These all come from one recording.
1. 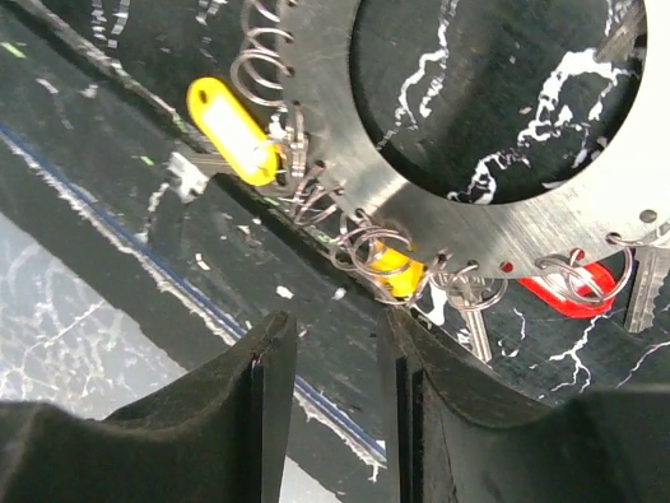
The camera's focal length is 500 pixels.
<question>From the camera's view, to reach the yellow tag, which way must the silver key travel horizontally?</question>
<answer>left</answer>
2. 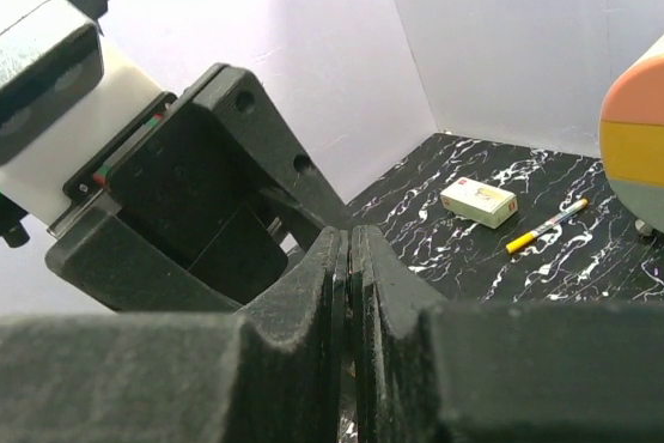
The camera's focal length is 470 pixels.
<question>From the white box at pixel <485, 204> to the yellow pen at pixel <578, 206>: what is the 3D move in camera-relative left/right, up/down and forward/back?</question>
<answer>0.126 m to the right, 0.001 m down, 0.036 m back</answer>
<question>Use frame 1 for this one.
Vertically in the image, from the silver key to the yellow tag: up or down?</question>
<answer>up</answer>
